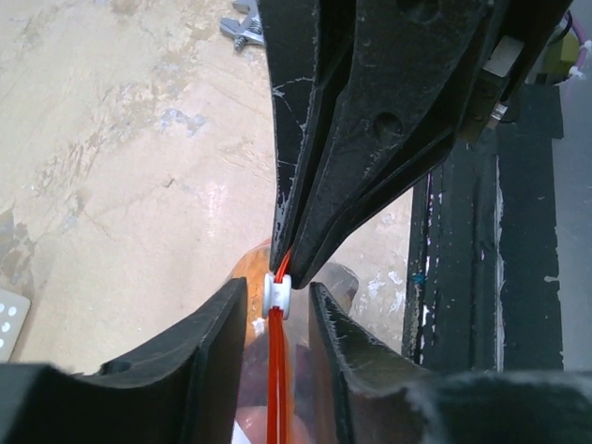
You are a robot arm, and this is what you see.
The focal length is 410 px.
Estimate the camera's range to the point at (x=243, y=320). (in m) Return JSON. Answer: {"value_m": 0.135}
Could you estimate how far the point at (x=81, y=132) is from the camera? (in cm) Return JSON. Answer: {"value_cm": 47.9}
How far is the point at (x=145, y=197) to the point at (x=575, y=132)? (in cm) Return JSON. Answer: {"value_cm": 44.4}
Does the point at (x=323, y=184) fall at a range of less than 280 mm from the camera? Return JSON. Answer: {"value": true}
